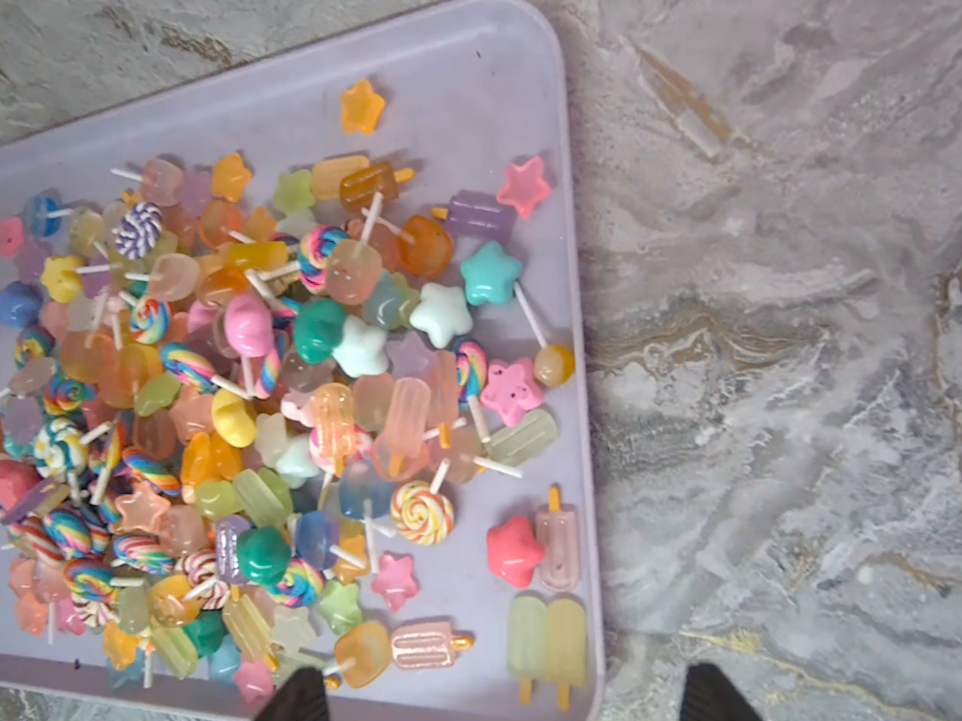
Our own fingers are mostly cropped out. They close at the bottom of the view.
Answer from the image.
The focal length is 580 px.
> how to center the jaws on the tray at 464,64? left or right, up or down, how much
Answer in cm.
left by 1.5, up by 8.7
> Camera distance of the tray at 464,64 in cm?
23.4
